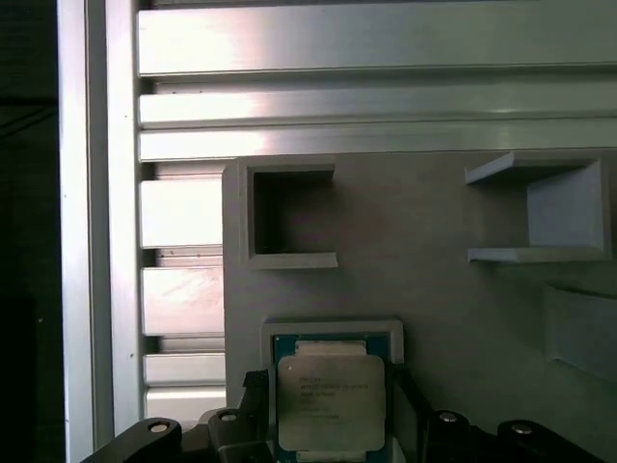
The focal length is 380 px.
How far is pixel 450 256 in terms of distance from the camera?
16.8 centimetres

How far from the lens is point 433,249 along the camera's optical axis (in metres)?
0.168

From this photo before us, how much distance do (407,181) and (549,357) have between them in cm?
9.9

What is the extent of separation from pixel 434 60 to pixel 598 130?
0.083 metres

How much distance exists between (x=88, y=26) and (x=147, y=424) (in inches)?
6.94

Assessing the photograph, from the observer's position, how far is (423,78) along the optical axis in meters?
0.177

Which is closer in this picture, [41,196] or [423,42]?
[423,42]

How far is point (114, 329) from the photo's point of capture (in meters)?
0.175

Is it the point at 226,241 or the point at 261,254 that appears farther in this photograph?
the point at 226,241

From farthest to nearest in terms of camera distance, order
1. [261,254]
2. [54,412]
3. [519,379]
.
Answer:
1. [54,412]
2. [519,379]
3. [261,254]

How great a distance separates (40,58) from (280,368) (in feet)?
4.075

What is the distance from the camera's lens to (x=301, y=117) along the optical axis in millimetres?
176

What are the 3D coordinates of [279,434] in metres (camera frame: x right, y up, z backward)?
(-0.011, -0.079, -0.151)

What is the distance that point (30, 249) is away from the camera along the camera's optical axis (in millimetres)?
1003

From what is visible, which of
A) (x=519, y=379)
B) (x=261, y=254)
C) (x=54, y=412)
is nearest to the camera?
(x=261, y=254)

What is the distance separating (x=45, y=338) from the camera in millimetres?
994

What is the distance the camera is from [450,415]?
111 mm

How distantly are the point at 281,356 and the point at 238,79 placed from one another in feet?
0.415

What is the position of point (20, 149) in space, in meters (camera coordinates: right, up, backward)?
(-0.766, 0.229, -1.013)

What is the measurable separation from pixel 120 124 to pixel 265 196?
0.080 metres

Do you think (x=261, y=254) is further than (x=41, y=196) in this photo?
No

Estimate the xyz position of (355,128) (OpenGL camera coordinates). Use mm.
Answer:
(22, 49, -176)

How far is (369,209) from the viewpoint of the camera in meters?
0.169
